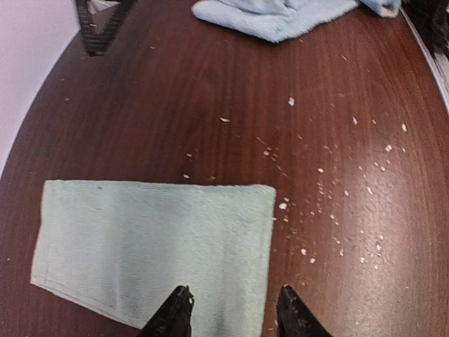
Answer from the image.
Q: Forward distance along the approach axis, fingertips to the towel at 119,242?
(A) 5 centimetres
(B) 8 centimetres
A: (B) 8 centimetres
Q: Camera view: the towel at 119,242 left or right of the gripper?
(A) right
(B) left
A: (B) left
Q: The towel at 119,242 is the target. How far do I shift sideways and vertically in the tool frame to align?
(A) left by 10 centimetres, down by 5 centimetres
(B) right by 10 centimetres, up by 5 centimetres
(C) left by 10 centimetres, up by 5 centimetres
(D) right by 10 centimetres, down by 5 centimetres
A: (A) left by 10 centimetres, down by 5 centimetres
